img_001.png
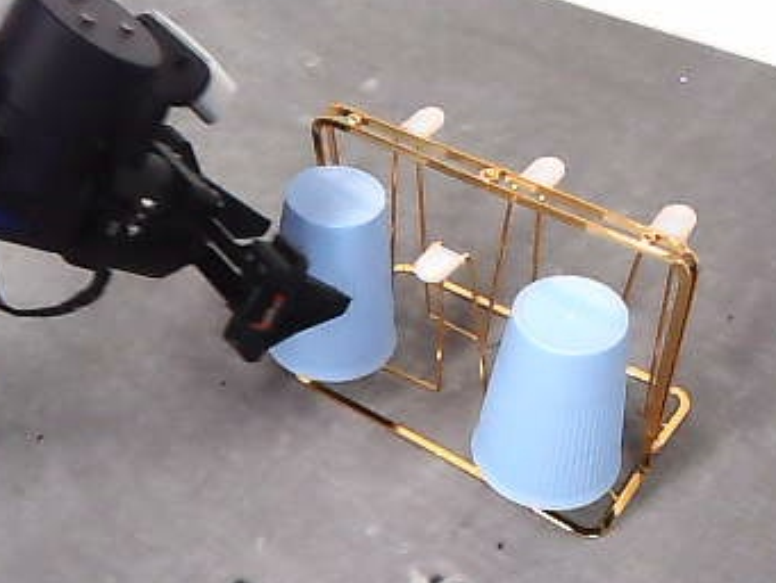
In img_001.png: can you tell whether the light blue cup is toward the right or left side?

right

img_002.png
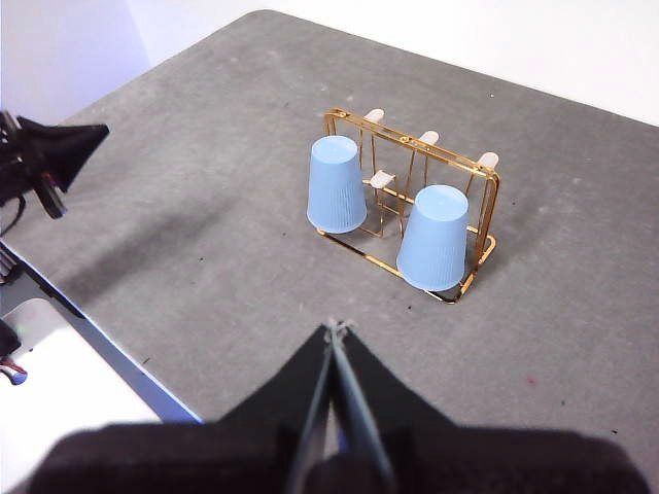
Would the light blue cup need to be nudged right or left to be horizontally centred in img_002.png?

left

